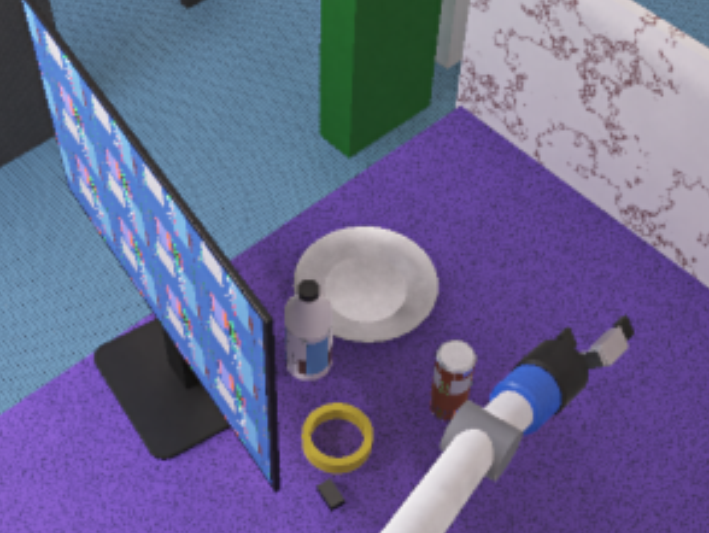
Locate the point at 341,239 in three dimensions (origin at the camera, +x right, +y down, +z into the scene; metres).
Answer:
(-0.021, -0.042, 1.827)

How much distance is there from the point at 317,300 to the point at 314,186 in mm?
1398

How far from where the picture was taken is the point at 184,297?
1.372 meters

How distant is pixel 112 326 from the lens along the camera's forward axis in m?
2.663

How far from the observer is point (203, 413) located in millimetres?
1630

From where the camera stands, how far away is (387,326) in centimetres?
173.1

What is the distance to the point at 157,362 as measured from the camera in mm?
1680

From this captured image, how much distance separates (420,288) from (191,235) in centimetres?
62.4

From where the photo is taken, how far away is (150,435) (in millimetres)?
1606

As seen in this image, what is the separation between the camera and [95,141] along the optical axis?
1.417 meters

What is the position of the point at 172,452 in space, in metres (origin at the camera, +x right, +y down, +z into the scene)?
(-0.252, 0.257, 1.591)

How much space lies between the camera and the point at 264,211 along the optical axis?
289.3 cm

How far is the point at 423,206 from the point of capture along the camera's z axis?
6.217 feet

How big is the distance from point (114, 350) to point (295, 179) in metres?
1.332

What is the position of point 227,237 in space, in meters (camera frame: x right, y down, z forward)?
(-0.311, -0.071, 2.837)
